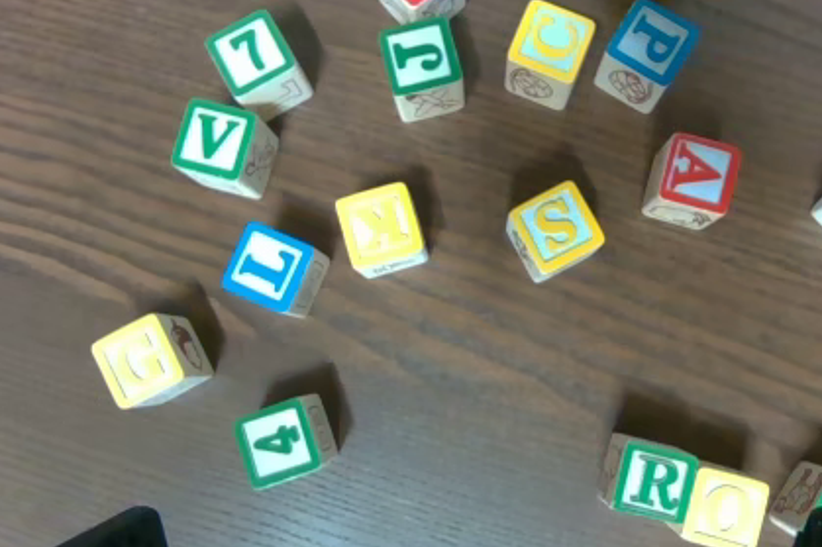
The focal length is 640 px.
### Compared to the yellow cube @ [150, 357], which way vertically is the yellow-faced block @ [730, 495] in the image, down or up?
down

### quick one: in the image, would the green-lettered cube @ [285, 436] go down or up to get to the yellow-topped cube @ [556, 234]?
up

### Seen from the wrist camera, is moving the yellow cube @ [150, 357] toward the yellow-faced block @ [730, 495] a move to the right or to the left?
right

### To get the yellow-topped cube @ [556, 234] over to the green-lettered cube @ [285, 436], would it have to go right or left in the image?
left

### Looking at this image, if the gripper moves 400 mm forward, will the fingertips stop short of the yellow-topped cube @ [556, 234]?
No

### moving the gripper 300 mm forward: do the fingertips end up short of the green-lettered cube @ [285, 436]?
No

